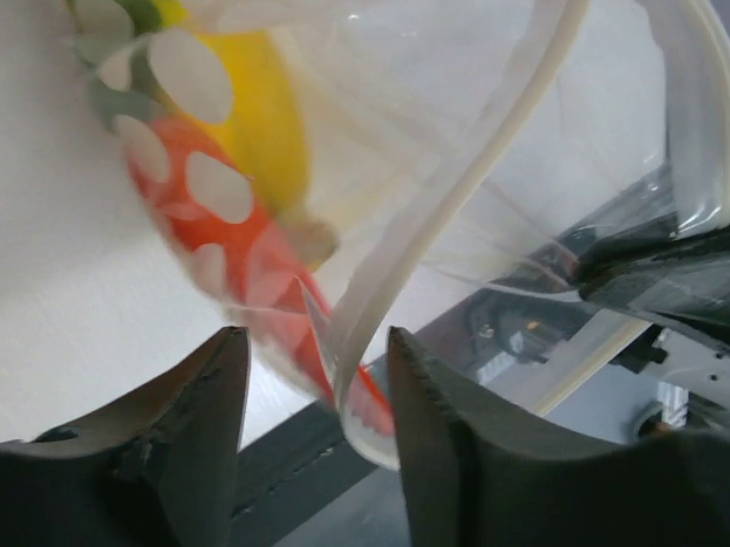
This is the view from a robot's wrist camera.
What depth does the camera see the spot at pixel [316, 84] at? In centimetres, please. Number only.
34.5
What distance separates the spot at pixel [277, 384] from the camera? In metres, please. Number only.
0.423
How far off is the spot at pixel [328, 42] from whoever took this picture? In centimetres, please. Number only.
34.2
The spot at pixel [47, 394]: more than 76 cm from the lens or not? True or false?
false
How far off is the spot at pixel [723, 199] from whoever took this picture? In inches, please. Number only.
4.9
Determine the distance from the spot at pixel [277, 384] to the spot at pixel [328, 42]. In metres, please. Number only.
0.266
